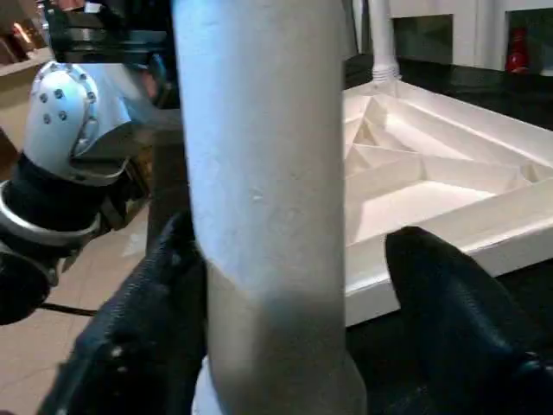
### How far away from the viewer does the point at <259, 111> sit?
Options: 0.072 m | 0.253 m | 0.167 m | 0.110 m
0.072 m

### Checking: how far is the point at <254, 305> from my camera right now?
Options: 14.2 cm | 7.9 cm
7.9 cm

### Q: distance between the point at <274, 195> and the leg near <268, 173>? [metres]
0.005 m

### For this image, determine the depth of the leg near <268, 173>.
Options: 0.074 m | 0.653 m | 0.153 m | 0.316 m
0.074 m

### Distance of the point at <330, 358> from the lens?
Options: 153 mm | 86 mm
86 mm

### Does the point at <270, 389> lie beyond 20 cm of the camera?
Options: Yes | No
No

